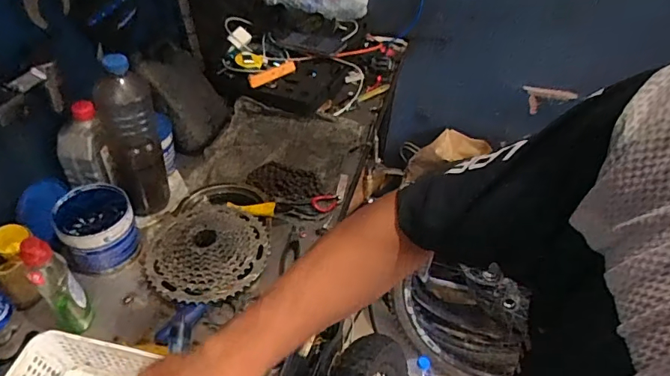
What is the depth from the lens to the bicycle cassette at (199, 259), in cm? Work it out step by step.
Edges: (145, 253), (269, 253)
Physical size parallel to the image plane ≈ 18.6 cm
Size in the image = 269 - 145 = 124 px
Focal length ≈ 470 px
Distance = focal length * physical size / size in the image = 470 * 18.6 / 124 = 70.5 cm
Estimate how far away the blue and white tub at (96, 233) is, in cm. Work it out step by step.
Edges: (94, 183), (94, 274)
Physical size parallel to the image plane ≈ 13.5 cm
Size in the image = 274 - 183 = 91 px
Distance = focal length * physical size / size in the image = 470 * 13.5 / 91 = 69.7 cm
